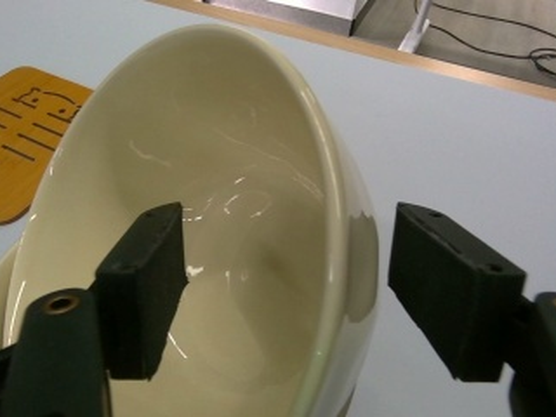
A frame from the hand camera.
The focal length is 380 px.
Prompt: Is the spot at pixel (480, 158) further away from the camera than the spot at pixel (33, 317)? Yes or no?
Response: Yes

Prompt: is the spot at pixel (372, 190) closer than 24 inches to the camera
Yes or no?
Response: Yes

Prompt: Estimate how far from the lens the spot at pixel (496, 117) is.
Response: 13.3 inches

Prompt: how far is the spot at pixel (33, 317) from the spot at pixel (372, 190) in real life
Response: 9.5 inches

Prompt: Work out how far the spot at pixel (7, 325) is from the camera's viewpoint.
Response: 4.0 inches

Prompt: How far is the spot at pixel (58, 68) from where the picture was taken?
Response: 13.6 inches

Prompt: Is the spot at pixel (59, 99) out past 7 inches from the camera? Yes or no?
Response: Yes

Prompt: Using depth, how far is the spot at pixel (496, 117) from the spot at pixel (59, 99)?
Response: 14.9 inches

